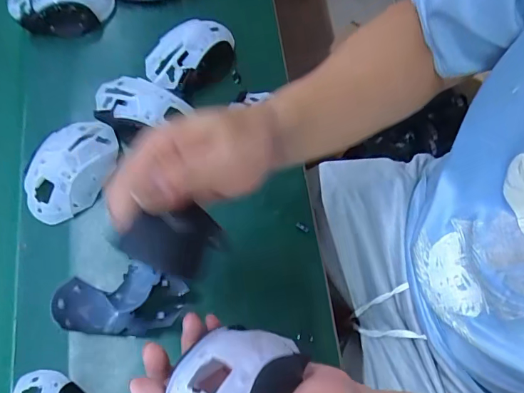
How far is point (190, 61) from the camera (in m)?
0.441
